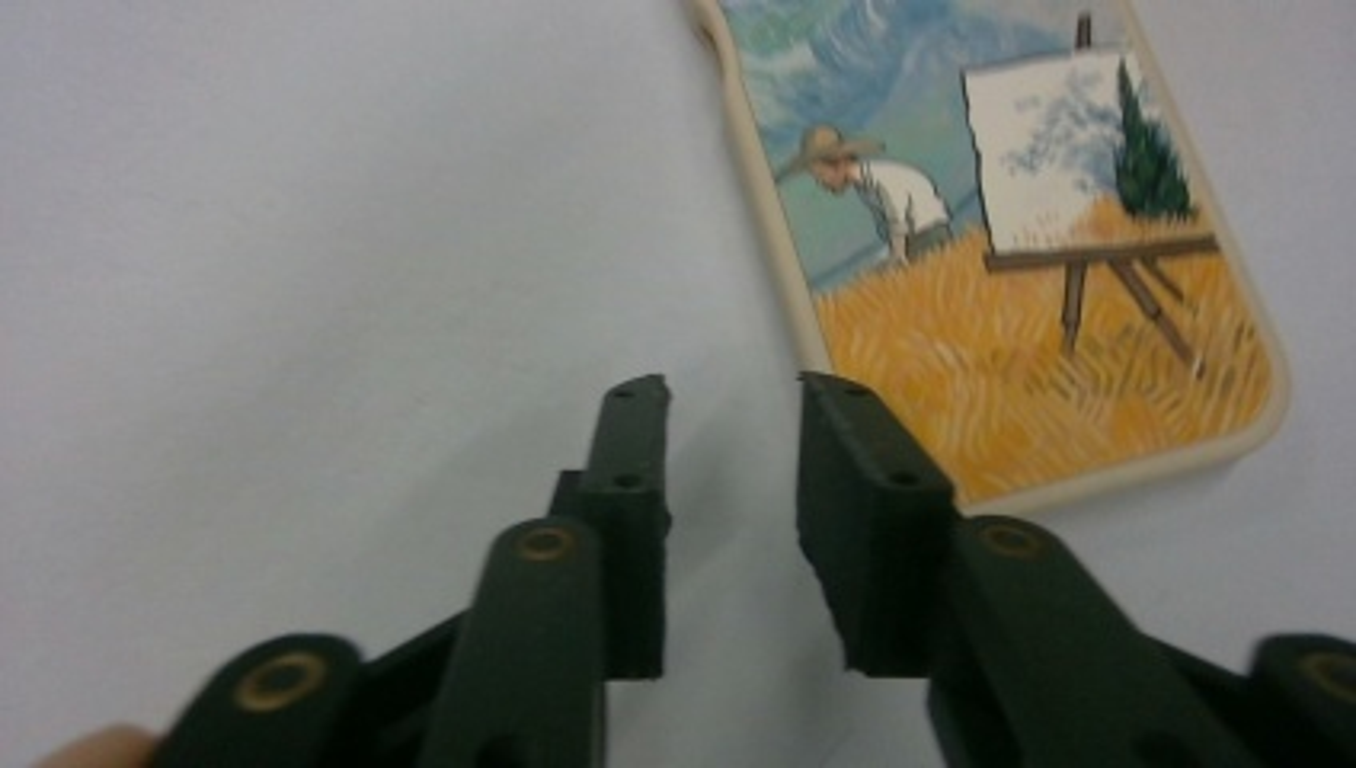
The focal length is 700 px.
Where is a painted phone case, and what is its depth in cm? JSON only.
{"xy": [1005, 251], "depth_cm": 12.2}
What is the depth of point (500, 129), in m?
0.142
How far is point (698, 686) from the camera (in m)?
0.119
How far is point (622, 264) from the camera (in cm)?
13.5
